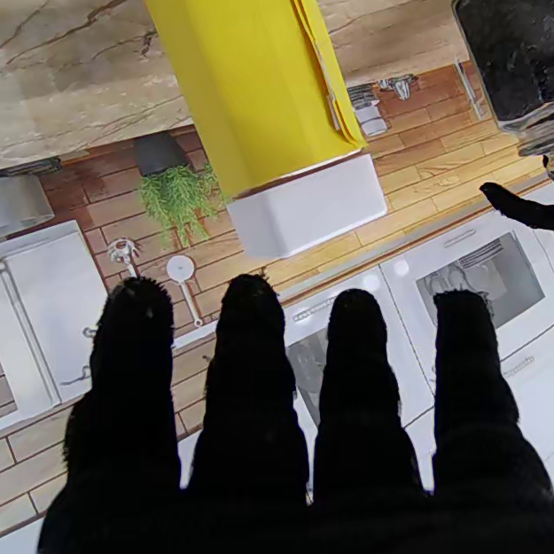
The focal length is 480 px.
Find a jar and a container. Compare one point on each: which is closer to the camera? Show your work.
Jar: at (547, 32), depth ≈ 34.8 cm
Container: at (250, 67), depth ≈ 19.8 cm
Compare the depths: 19.8 < 34.8
Closer to the camera: container
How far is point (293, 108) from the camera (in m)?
0.20
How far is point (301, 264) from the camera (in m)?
0.64
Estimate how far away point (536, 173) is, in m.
0.87
